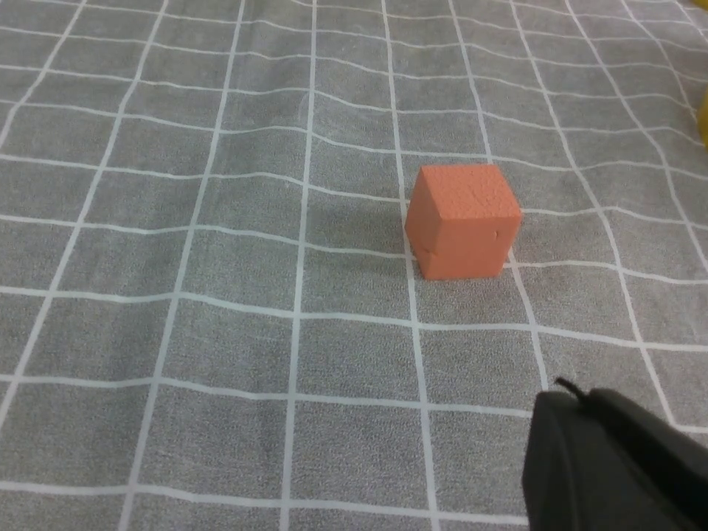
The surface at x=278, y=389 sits 9.5 inches from the camera.
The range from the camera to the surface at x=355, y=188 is 13.0 inches.
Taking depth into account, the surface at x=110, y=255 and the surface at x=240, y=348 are 2.8 inches apart.
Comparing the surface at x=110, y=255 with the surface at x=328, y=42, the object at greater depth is the surface at x=328, y=42.
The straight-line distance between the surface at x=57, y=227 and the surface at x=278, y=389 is 4.8 inches.
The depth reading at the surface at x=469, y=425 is 9.5 inches.
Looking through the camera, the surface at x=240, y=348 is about 9.9 inches away.
